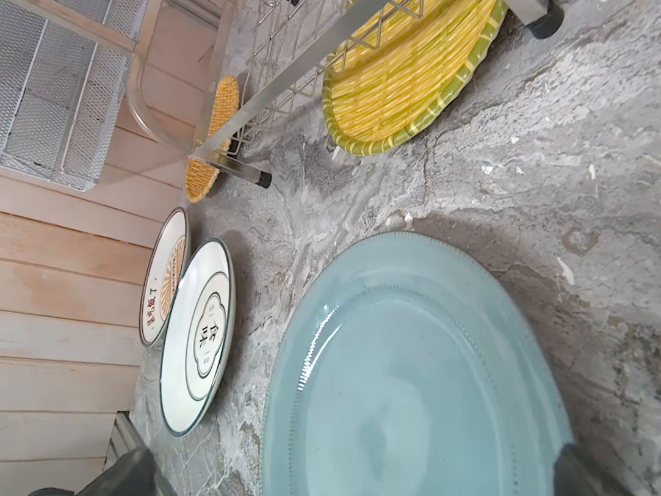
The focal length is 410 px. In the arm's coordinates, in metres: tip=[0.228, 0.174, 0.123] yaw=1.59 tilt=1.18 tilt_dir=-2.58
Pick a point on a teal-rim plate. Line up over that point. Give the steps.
Teal-rim plate: pixel (415, 432)
Where the gripper would land: (573, 456)
Offset right in the picture ~ -0.076 m
Offset up in the picture ~ 0.010 m
Picture right, in the arm's axes = (cos(yaw), sin(yaw)) = (cos(1.59), sin(1.59)) = (-0.019, 1.000)
Picture up, in the arm's axes = (-sin(yaw), cos(yaw)) = (-1.000, -0.019)
Move = offset right * picture right + offset up * picture up = -0.076 * (-0.019, 1.000) + 0.010 * (-1.000, -0.019) = (-0.009, -0.076) m
Goal = tip + move = (0.228, 0.174) + (-0.009, -0.076) = (0.219, 0.098) m
Distance to move = sqrt((-0.009)**2 + (-0.076)**2) = 0.077 m
Already lined up (within 0.02 m)? 0.077 >= 0.02, so no
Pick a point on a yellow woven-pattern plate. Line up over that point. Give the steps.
Yellow woven-pattern plate: pixel (390, 88)
Where the gripper would land: (573, 456)
Offset right in the picture ~ -0.069 m
Offset up in the picture ~ 0.218 m
Picture right, in the arm's axes = (cos(yaw), sin(yaw)) = (cos(1.59), sin(1.59)) = (-0.019, 1.000)
Picture up, in the arm's axes = (-sin(yaw), cos(yaw)) = (-1.000, -0.019)
Move = offset right * picture right + offset up * picture up = -0.069 * (-0.019, 1.000) + 0.218 * (-1.000, -0.019) = (-0.217, -0.073) m
Goal = tip + move = (0.228, 0.174) + (-0.217, -0.073) = (0.011, 0.101) m
Distance to move = sqrt((-0.217)**2 + (-0.073)**2) = 0.229 m
Already lined up (within 0.02 m)? 0.229 >= 0.02, so no
